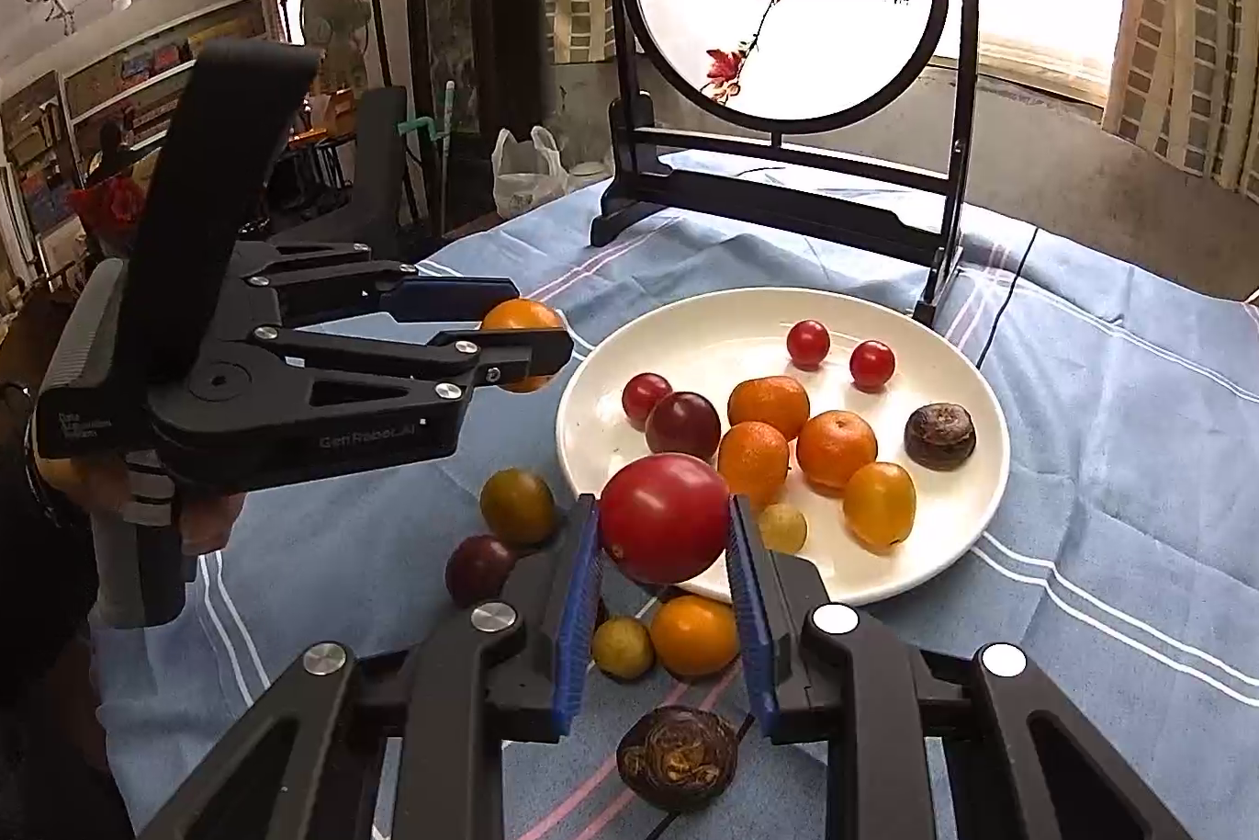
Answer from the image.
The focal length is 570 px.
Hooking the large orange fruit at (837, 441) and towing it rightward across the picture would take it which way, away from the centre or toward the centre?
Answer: Away from the centre
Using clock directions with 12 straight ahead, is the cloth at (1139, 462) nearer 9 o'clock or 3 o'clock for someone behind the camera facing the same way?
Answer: 3 o'clock
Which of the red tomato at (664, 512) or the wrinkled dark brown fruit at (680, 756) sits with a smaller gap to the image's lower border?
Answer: The wrinkled dark brown fruit
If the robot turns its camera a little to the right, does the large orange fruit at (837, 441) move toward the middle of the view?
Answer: Yes
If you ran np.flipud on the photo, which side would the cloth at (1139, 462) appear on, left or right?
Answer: Right
